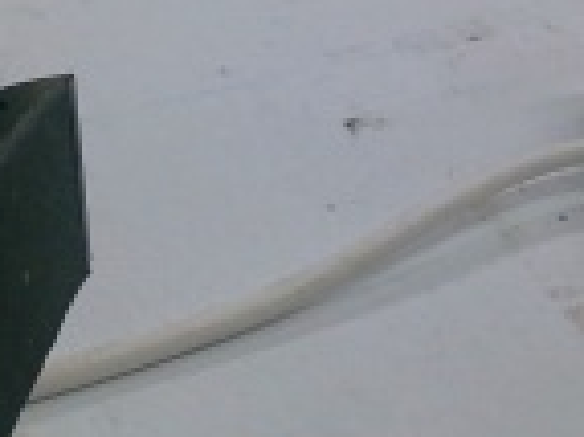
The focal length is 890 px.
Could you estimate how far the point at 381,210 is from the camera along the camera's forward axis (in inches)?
9.77

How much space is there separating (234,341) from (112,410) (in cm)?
3.2

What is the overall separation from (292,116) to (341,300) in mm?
87

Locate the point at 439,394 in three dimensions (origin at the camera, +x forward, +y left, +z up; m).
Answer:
(0.197, -0.032, -0.038)

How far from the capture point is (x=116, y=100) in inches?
11.92

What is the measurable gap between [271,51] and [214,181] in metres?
0.08

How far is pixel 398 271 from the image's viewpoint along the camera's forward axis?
22.9 centimetres

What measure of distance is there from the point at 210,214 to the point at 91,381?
2.53 inches

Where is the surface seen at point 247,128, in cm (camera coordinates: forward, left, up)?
(28.4, 1.4, 2.9)

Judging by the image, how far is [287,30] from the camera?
0.34 meters

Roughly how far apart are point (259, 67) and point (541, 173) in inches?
4.66

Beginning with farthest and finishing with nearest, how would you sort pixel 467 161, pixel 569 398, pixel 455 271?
pixel 467 161, pixel 455 271, pixel 569 398

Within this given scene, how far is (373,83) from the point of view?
0.30m

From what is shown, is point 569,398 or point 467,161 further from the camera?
point 467,161

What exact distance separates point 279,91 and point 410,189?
69 millimetres

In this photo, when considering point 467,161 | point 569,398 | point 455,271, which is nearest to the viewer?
point 569,398

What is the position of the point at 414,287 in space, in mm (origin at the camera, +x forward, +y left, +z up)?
(223, -30, -17)

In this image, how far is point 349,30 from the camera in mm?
337

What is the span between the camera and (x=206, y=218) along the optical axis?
0.818ft

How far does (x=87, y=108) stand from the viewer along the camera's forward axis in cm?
29.9

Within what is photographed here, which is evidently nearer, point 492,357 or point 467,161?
point 492,357

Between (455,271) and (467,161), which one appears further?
(467,161)

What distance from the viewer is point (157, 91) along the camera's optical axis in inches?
12.00
